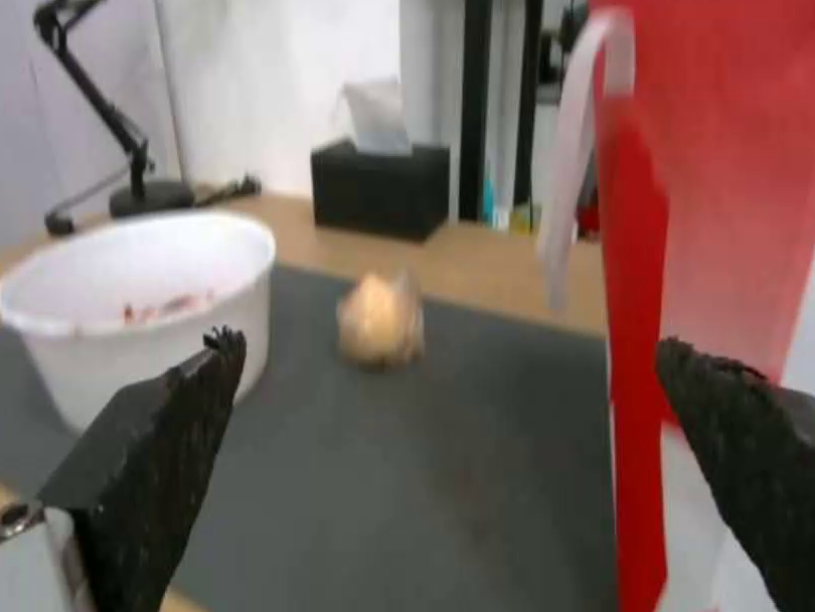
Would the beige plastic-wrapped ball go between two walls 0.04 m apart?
Nope.

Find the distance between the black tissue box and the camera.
Approximately 0.780 m.

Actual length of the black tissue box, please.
Approximately 0.223 m.

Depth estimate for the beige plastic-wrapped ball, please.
Approximately 0.471 m.

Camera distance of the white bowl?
Approximately 0.473 m.

